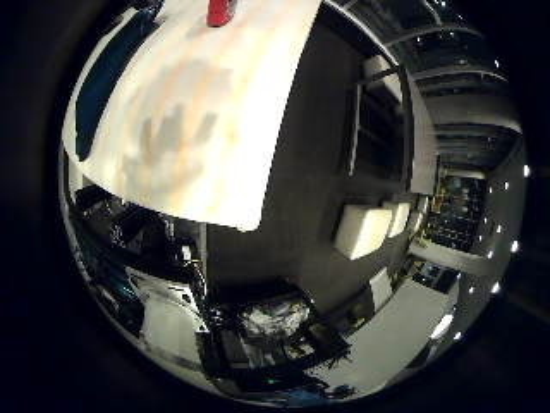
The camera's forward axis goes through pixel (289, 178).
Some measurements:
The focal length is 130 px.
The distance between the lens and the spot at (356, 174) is 128.8 cm.
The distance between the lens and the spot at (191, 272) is 41.2 cm.
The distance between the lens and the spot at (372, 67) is 105.9 cm.
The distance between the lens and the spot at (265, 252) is 92.2 cm.
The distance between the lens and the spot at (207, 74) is 15.7 cm.
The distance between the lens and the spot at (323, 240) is 117.9 cm.
